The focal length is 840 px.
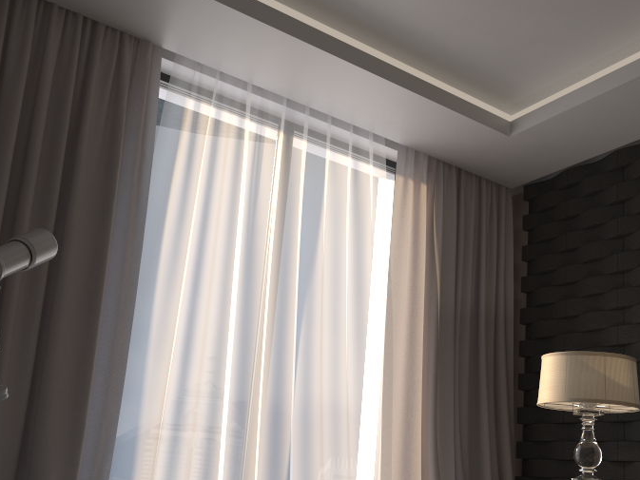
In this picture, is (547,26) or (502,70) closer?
(547,26)

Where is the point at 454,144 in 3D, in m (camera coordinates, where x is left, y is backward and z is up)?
(-0.76, -4.72, 0.55)

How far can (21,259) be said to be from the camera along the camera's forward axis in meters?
2.85

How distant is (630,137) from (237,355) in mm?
2369

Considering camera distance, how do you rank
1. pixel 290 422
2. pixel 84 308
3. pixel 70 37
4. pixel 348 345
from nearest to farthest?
1. pixel 84 308
2. pixel 70 37
3. pixel 290 422
4. pixel 348 345

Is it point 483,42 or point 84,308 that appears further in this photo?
point 483,42

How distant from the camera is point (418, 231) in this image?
476cm

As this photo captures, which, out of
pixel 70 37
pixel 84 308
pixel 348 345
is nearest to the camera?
pixel 84 308

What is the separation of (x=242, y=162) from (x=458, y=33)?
1.21 meters

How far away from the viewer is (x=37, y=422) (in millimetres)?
3249

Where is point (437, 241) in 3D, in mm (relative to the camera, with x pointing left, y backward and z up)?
(-685, -4810, -11)

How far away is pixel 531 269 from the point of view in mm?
5055

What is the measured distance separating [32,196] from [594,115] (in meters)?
2.68

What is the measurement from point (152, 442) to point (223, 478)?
0.44 meters

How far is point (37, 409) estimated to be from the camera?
3.27 metres

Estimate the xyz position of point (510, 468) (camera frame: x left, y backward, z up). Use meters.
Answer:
(-1.09, -4.71, -1.32)

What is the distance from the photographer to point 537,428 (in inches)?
183

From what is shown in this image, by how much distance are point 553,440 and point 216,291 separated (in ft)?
6.81

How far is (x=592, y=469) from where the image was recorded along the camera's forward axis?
3624mm

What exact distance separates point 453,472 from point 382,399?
58cm

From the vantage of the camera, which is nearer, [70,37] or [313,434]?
[70,37]

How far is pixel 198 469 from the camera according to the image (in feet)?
12.4

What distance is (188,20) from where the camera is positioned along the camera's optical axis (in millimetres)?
3723
